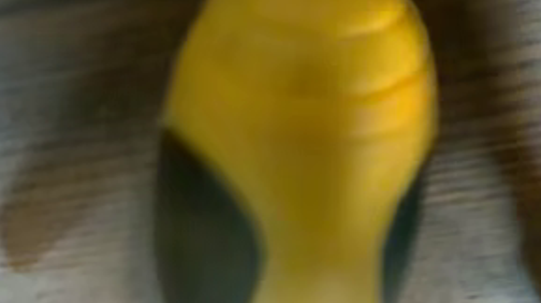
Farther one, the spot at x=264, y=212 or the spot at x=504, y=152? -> The spot at x=504, y=152
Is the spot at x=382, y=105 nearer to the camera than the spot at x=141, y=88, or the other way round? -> The spot at x=382, y=105
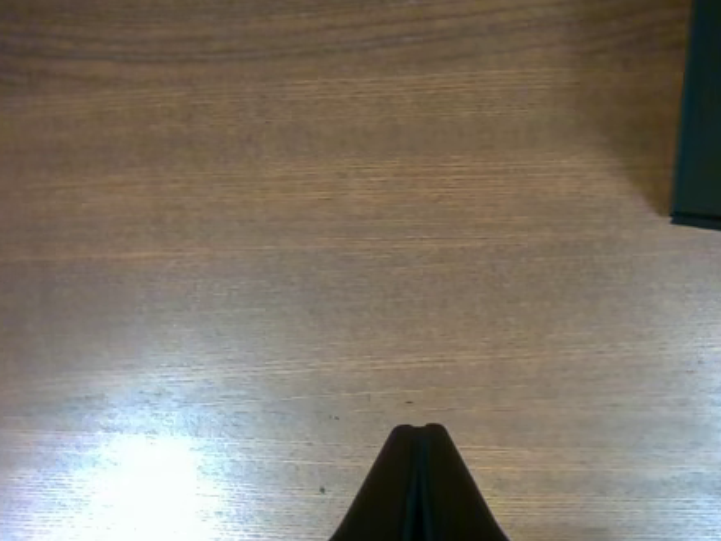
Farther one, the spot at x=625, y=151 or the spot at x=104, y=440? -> The spot at x=104, y=440
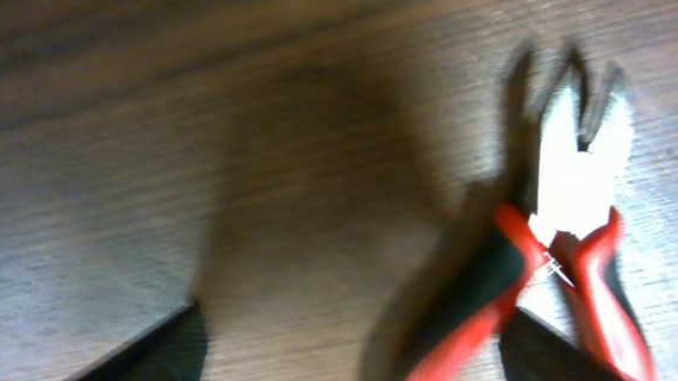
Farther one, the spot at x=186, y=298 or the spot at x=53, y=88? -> The spot at x=186, y=298
